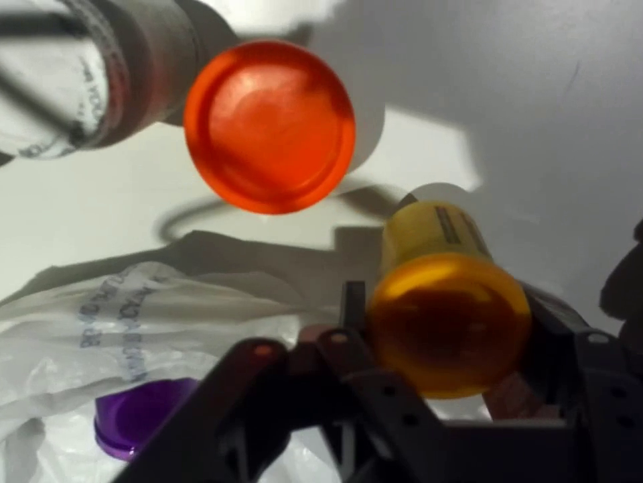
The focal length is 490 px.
(1) Where along the depth axis is the orange-yellow lid located at (269, 113), counting from the camera in m?
Solution: It's about 0.149 m away.
(2) Looking at the picture, what's the actual width of the orange-yellow lid located at (269, 113) in m?
Solution: The orange-yellow lid located at (269, 113): about 0.051 m.
(3) What depth would a depth sensor at the camera report for the purple lid located at (132, 411) in m?
Solution: The purple lid located at (132, 411) sits about 0.209 m away.
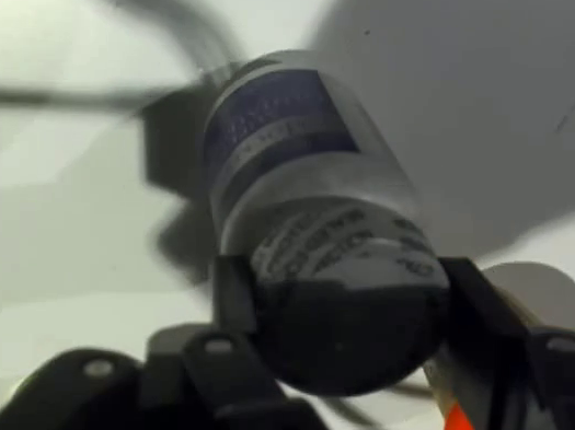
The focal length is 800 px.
(4) Where along the depth axis is the bottle located at (313, 202), counting from the camera in m?
Solution: It's about 0.155 m away.
(5) Looking at the picture, what's the actual width of the bottle located at (313, 202) in m?
Solution: The bottle located at (313, 202): about 0.038 m.
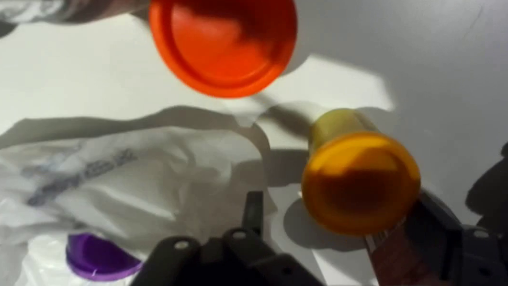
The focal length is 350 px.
(6) Where along the depth axis is the orange-yellow lid located at (360, 177), counting from the camera in m?
Solution: It's about 0.153 m away.
